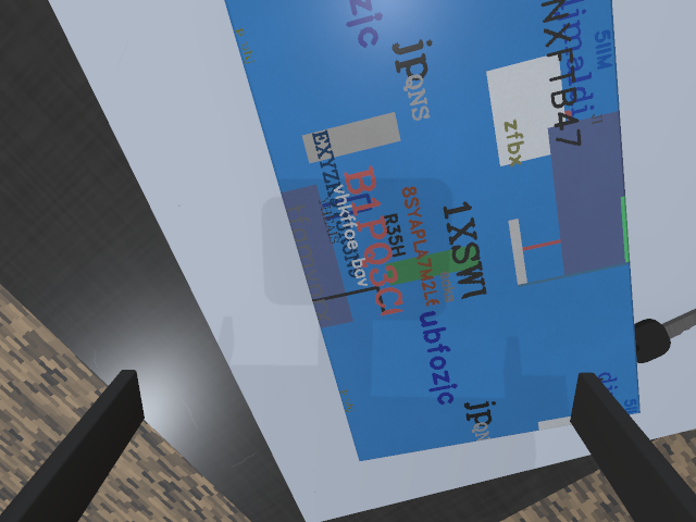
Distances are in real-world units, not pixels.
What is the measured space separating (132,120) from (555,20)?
0.16 metres

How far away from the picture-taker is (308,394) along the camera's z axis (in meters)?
0.24

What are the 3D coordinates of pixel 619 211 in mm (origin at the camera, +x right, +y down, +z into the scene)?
(79, -14, 141)

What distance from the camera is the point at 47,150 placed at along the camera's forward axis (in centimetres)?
20.5

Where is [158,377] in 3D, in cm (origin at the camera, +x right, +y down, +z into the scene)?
(-9.4, 5.8, 23.9)

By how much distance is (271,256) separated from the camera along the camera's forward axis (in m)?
0.21

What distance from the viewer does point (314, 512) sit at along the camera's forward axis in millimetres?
262

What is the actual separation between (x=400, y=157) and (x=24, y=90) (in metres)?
0.16

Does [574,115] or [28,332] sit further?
[28,332]

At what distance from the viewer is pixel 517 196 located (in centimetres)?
14.1

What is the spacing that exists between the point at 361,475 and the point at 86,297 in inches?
6.44

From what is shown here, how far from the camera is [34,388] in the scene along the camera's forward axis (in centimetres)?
124.8

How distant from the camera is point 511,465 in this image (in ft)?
0.81

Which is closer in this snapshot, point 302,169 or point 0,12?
point 302,169

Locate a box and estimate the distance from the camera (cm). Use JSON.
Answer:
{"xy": [451, 206], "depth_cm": 14.2}

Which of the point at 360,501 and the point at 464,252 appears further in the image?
the point at 360,501

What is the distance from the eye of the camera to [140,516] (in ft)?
4.50

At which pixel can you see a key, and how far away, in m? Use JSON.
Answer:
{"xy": [659, 335], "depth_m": 0.216}

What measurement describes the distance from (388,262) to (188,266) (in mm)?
110
